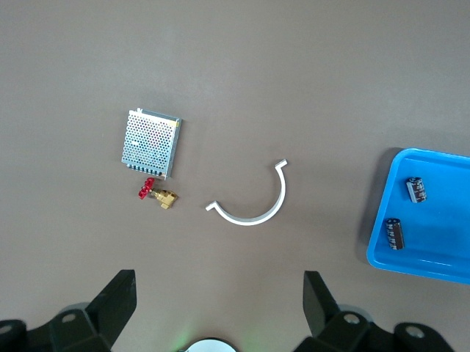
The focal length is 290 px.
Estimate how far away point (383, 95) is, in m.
0.567
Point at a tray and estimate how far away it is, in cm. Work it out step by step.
Location: (436, 223)
Edges: (417, 274), (438, 151)
Size in pixels = √((438 - 417)² + (274 - 151)²) = 125 px
Actual size ≈ 26.4 cm
Depth = focal length · actual size / size in pixels = 290 · 26.4 / 125 = 61.2 cm
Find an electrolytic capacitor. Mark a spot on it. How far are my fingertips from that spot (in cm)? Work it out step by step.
Where the fingertips would meet: pixel (219, 286), depth ≈ 16.4 cm
Electrolytic capacitor: pixel (392, 224), depth ≈ 59.0 cm
Forward = object depth - fingertip depth = 59.0 - 16.4 = 42.6 cm
Right of the fingertips ≈ 33.4 cm
Down from the fingertips ≈ 3.2 cm
Straight-line distance = √(forward² + right² + down²) = √(42.6² + 33.4² + 3.2²) = 54.2 cm
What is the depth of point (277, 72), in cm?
57.1
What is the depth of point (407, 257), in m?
0.624
